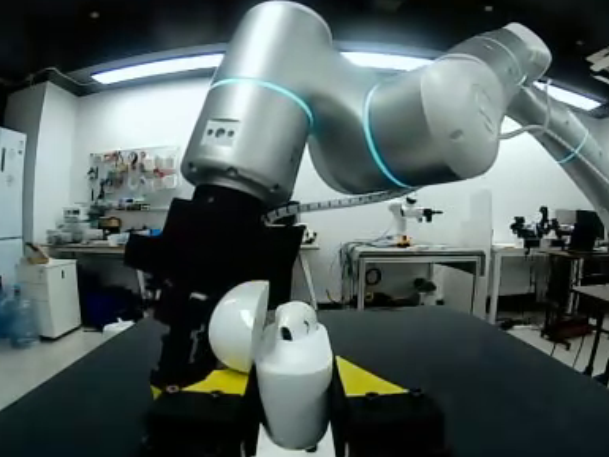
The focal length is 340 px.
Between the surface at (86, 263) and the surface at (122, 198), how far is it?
about 0.79 m
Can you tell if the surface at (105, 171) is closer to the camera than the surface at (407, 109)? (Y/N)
N
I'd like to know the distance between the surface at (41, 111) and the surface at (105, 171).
about 1.05 m
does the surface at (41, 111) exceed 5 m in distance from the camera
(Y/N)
N
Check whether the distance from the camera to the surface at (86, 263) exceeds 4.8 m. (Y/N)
N
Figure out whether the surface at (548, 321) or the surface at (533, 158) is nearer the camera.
the surface at (548, 321)
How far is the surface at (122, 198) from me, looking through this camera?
about 3.13 m
